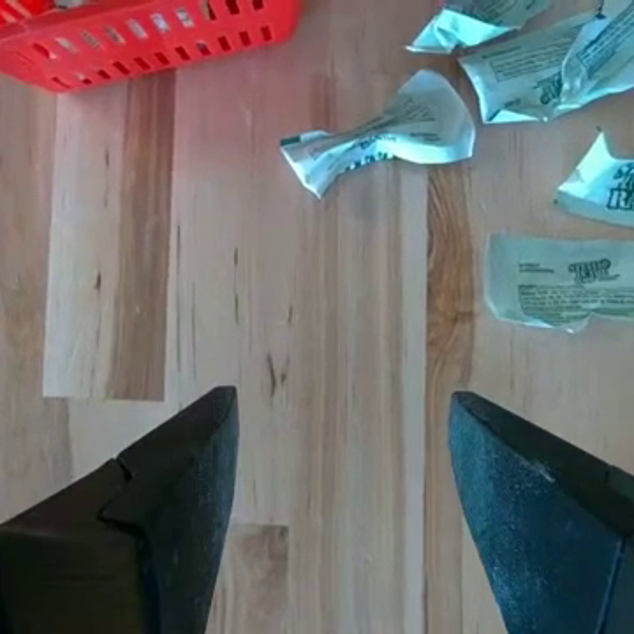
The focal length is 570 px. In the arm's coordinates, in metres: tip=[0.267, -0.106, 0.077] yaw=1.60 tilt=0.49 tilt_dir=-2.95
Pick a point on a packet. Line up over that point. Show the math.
Packet: at (564, 282)
Spot straight below the gripper: (352, 412)
Error right in the image: about 0.068 m
Error up in the image: about 0.041 m
Image right, in the arm's axes = (cos(yaw), sin(yaw)) = (cos(1.60), sin(1.60)) = (-0.029, 1.000)
Image up, in the arm's axes = (-sin(yaw), cos(yaw)) = (-1.000, -0.029)
Move = error right * image right + error up * image up = 0.068 * (-0.029, 1.000) + 0.041 * (-1.000, -0.029) = (-0.043, 0.067) m
Target = tip + move = (0.267, -0.106) + (-0.043, 0.067) = (0.224, -0.039) m
Length of the move = sqrt((-0.043)^2 + 0.067^2) = 0.080 m
Lined up to begin with (within 0.02 m)? 0.080 >= 0.02, so no
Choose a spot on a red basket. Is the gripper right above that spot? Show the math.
Red basket: at (71, 50)
Spot straight below the gripper: (352, 412)
Error right in the image: about -0.081 m
Error up in the image: about 0.105 m
Image right, in the arm's axes = (cos(yaw), sin(yaw)) = (cos(1.60), sin(1.60)) = (-0.029, 1.000)
Image up, in the arm's axes = (-sin(yaw), cos(yaw)) = (-1.000, -0.029)
Move = error right * image right + error up * image up = -0.081 * (-0.029, 1.000) + 0.105 * (-1.000, -0.029) = (-0.103, -0.084) m
Target = tip + move = (0.267, -0.106) + (-0.103, -0.084) = (0.164, -0.190) m
Length of the move = sqrt((-0.103)^2 + (-0.084)^2) = 0.133 m
Lined up (within 0.02 m)? 0.133 >= 0.02, so no
